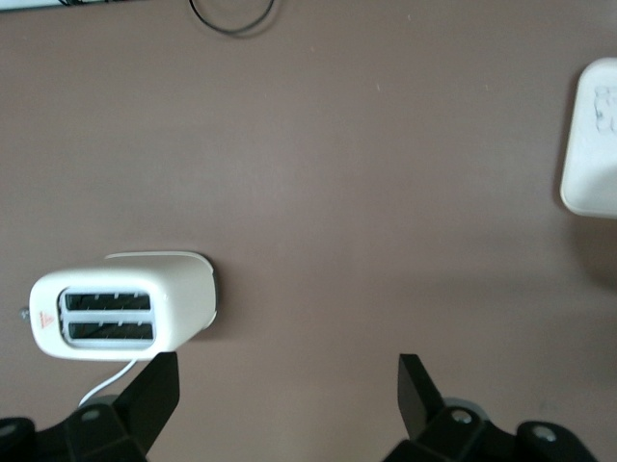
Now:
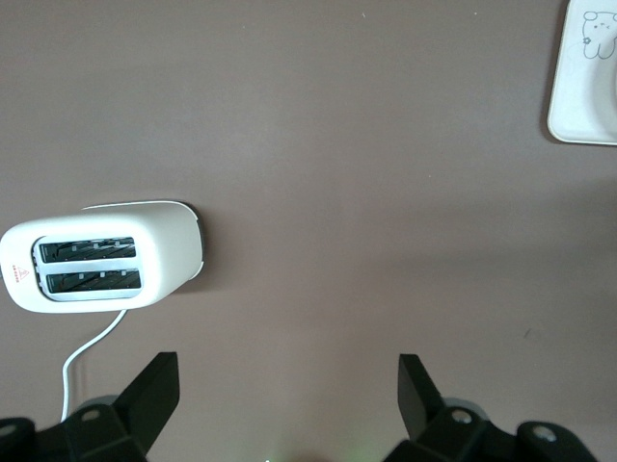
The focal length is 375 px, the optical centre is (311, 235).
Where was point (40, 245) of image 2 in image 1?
[66, 295]
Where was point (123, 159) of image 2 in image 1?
[149, 211]
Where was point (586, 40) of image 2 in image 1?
[598, 114]
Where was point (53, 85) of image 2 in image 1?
[92, 143]
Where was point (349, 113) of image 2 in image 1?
[362, 176]
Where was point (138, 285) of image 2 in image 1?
[150, 337]
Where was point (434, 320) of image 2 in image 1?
[443, 383]
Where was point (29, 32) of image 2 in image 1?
[77, 98]
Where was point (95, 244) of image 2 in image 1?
[115, 294]
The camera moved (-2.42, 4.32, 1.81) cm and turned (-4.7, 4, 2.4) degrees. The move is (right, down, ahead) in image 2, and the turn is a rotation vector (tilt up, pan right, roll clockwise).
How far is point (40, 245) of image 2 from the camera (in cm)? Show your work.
In image 1: (66, 295)
Lens distortion: small
With the camera's turn undone = (66, 295) rotated by (4.7, -4, -2.4) degrees = (32, 277)
Shift in y = 277 - 245 = 32 px
Pixels from centre = 277 - 235 = 42 px
Depth = (focal length * move down - pixels from centre * move ahead) / shift = (375 * 4.32 - 42 * 1.81) / 32 = (1620 - 76.02) / 32 = 1543.98 / 32 = 48.2 cm
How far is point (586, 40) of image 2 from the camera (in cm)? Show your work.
In image 1: (598, 114)
Lens distortion: small
With the camera's turn undone = (598, 114) rotated by (4.7, -4, -2.4) degrees = (561, 75)
Shift in y = 75 - 40 = 35 px
Pixels from centre = 75 - 235 = -160 px
Depth = (focal length * move down - pixels from centre * move ahead) / shift = (375 * 4.32 - (-160) * 1.81) / 35 = (1620 - (-289.6)) / 35 = 1909.6 / 35 = 54.6 cm
